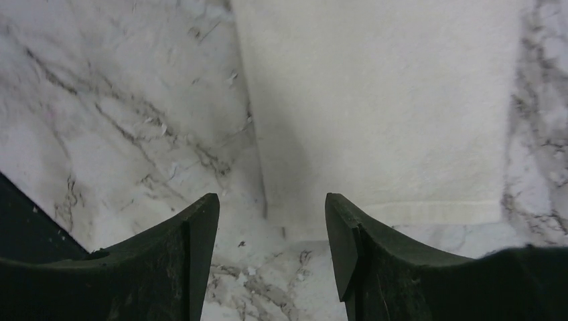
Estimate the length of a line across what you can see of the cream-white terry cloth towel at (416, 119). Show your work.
True span ≈ 16.5 cm
Opposite edges: (254, 119), (506, 119)
Apparent span = 506 - 254 = 252 px
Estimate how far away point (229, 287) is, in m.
0.220
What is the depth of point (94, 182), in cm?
18.2
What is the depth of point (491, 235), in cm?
22.3
